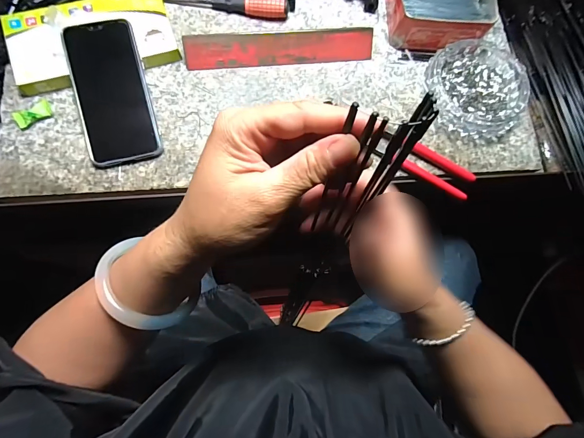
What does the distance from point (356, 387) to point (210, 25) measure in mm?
458

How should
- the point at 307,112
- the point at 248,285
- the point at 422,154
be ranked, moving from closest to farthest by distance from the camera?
the point at 307,112, the point at 422,154, the point at 248,285

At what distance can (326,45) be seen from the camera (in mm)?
398

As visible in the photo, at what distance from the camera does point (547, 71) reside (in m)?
0.443

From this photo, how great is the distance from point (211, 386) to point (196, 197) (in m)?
0.204

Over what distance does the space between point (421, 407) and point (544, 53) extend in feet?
1.618

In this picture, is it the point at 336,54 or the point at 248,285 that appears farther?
the point at 248,285

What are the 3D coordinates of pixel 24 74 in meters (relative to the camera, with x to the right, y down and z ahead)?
(-0.294, -0.159, 0.351)

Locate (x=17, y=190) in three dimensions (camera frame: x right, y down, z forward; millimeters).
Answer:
(-295, -31, 342)

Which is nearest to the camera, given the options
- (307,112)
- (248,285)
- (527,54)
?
(307,112)

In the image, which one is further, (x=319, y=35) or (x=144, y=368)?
(x=144, y=368)

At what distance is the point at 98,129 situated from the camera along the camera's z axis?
0.346 metres

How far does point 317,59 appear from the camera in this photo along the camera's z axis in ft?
1.333

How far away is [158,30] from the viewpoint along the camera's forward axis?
377 mm

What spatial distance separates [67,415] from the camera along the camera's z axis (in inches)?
8.26

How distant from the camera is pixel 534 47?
1.464 ft

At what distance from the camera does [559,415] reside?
28.1 centimetres

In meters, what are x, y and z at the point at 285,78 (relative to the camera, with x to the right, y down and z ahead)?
(-0.008, -0.176, 0.400)

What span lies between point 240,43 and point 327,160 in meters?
0.294

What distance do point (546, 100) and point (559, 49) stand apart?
0.079m

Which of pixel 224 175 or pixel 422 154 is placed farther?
pixel 422 154

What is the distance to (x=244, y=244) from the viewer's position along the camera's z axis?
171 mm

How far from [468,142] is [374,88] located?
0.445 feet
